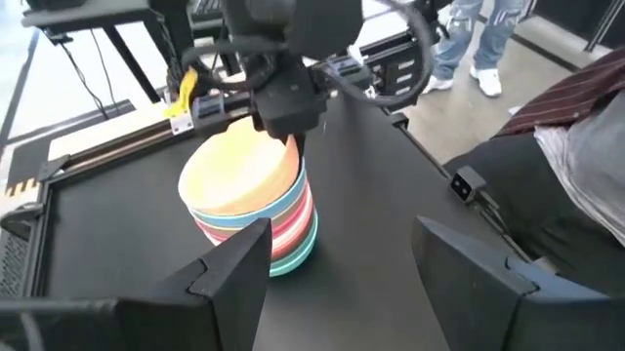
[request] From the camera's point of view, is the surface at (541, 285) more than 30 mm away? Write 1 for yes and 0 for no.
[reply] 1
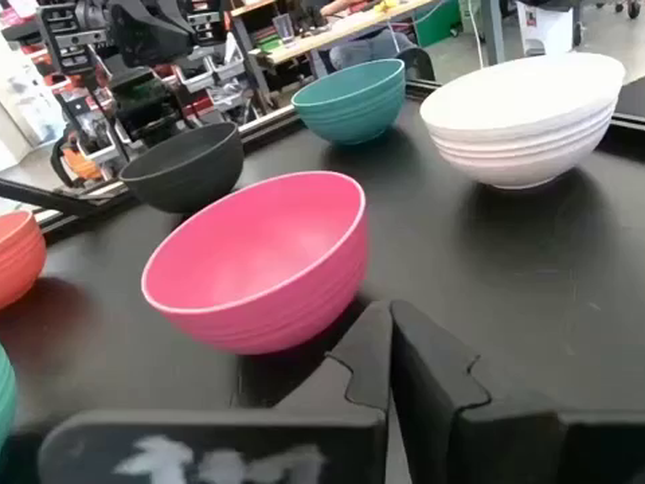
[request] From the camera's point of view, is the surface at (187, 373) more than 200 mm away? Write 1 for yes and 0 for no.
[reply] 1
